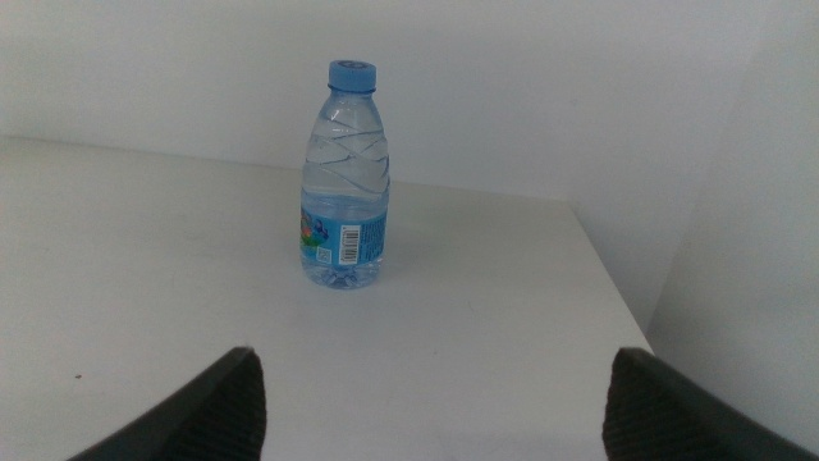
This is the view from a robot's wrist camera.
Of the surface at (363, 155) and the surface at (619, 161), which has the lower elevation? surface at (619, 161)
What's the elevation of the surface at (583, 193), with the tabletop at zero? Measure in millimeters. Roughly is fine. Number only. 19
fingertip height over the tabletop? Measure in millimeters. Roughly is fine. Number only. 166
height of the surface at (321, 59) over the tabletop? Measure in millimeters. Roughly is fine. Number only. 132
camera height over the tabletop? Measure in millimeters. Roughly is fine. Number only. 246
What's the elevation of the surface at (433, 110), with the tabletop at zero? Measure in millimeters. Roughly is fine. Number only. 93
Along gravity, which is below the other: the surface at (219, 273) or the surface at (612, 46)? surface at (219, 273)
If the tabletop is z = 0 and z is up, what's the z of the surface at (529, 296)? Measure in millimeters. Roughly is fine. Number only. 0
